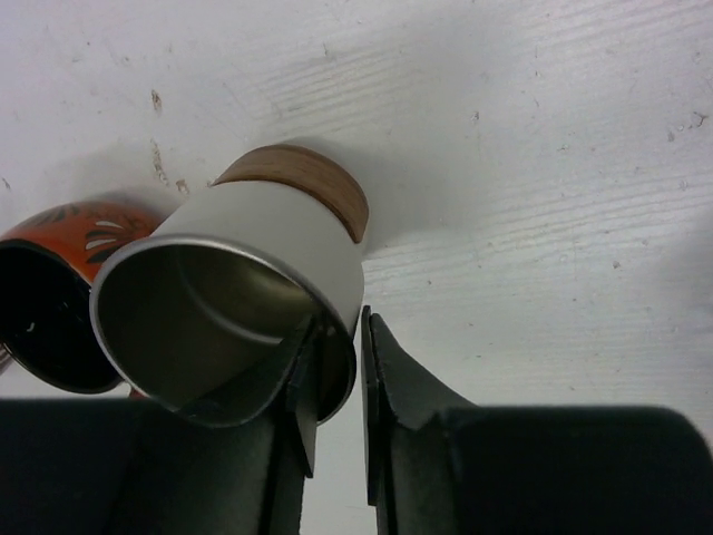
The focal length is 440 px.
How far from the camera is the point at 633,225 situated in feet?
0.55

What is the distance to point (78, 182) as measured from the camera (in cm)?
21.5

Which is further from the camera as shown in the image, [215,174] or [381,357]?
[215,174]

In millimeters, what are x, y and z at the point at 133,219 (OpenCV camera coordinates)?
(-103, -23, 193)

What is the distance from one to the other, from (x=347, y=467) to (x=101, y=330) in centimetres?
18.2

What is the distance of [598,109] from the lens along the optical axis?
0.15 meters

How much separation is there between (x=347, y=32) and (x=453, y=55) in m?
0.04

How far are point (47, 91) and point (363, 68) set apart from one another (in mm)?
150

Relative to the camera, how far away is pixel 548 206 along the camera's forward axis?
17.0cm

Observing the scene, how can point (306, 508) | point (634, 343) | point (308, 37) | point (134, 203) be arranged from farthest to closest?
point (306, 508)
point (134, 203)
point (634, 343)
point (308, 37)

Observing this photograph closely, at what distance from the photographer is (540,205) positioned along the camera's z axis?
17.1cm

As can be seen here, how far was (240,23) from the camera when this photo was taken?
0.17m

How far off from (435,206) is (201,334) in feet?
0.34

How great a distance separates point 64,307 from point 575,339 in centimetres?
23.7

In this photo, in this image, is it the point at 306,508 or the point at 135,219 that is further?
the point at 306,508

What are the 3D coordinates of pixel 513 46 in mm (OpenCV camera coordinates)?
(52, -78, 150)

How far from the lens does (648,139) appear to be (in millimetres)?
153

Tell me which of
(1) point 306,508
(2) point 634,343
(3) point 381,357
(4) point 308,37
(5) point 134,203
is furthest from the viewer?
(1) point 306,508

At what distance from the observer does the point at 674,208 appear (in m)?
0.16

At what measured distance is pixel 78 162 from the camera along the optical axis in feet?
0.69

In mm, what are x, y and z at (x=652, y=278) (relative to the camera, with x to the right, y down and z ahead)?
(116, 3, 173)

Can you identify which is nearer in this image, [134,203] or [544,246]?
[544,246]

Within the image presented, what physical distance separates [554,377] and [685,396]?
56 millimetres
